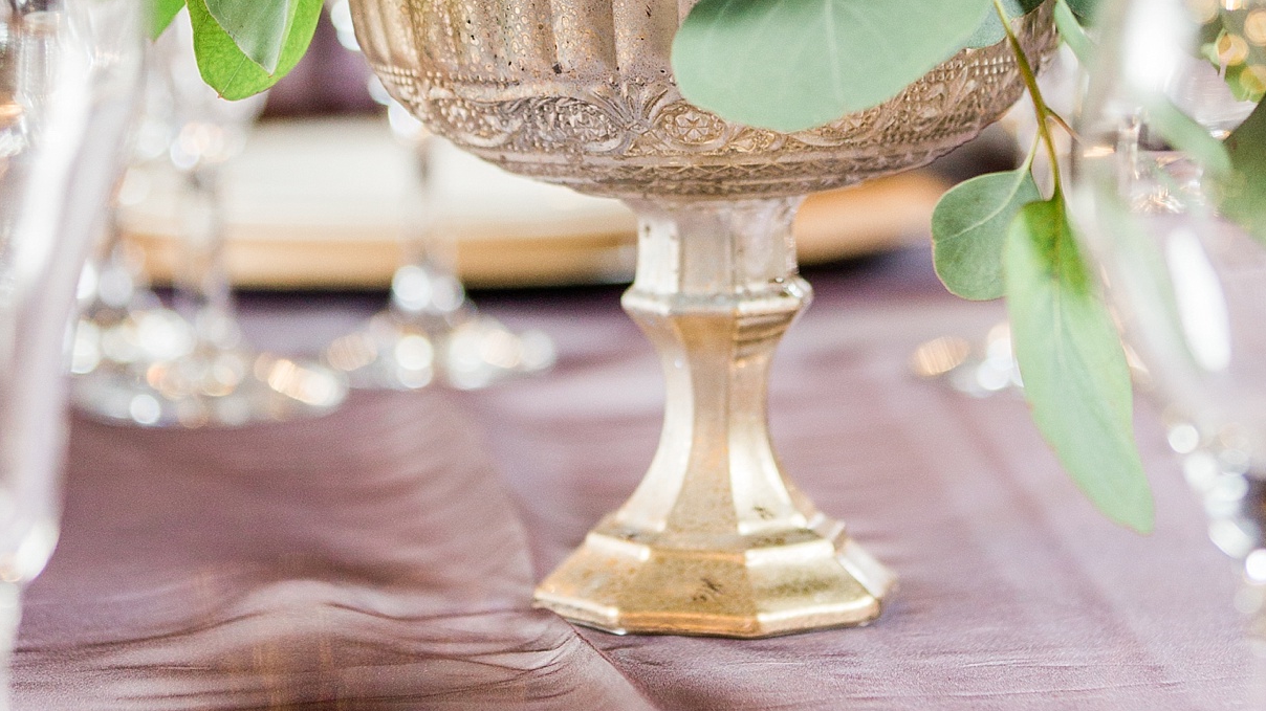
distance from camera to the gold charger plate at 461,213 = 130.5 cm
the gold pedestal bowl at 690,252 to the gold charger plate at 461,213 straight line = 36.5 cm
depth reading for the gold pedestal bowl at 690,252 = 95.1 cm
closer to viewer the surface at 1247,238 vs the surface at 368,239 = the surface at 1247,238
